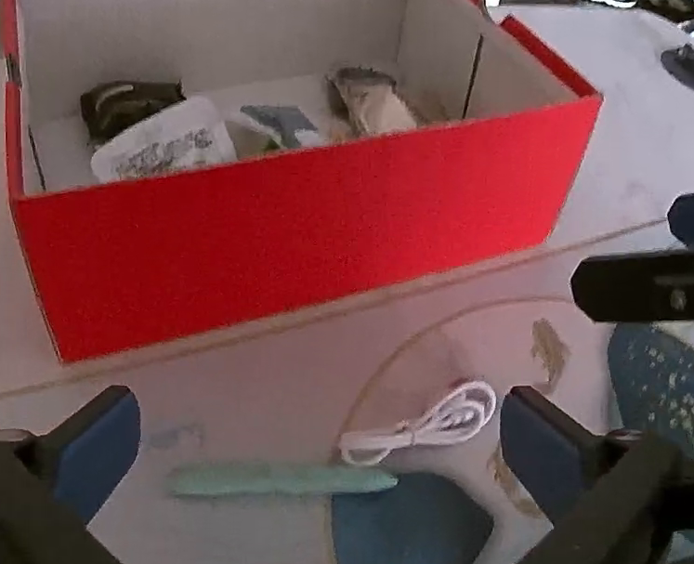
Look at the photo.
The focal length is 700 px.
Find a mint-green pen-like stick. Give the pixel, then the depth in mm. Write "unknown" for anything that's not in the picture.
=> (282, 483), 276 mm
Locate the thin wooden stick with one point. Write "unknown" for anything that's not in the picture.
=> unknown
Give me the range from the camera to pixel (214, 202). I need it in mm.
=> about 263 mm
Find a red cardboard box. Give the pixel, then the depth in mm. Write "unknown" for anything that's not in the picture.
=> (310, 226), 297 mm
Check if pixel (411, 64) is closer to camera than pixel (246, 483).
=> nope
